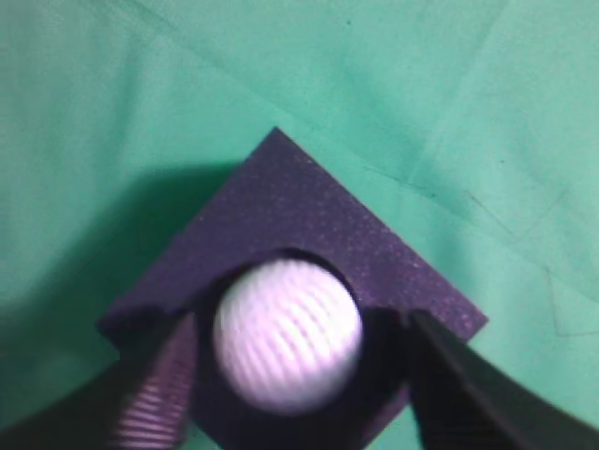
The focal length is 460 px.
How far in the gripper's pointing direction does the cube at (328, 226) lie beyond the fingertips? 1.6 centimetres
